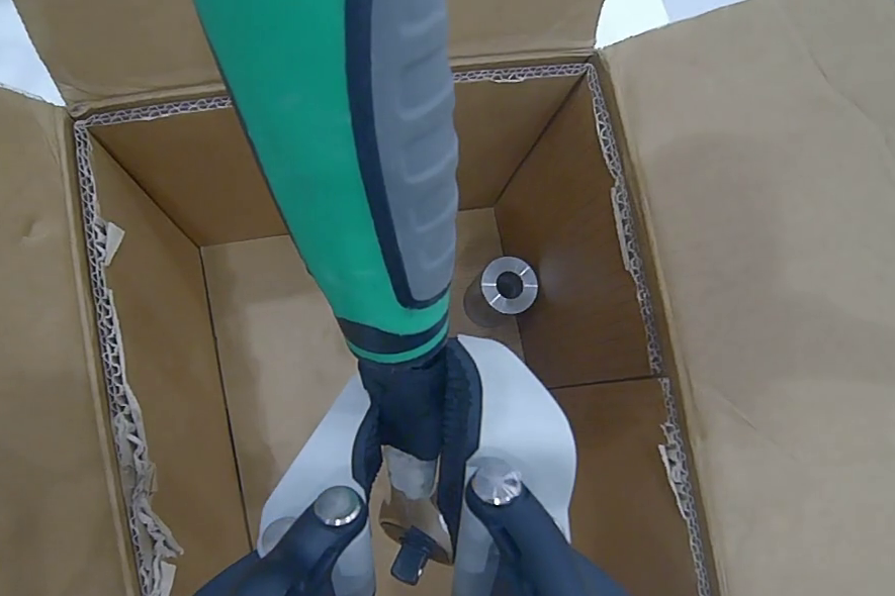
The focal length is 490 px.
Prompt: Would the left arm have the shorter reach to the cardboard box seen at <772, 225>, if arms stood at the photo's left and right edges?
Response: no

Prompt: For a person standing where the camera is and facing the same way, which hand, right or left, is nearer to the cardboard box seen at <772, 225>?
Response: right

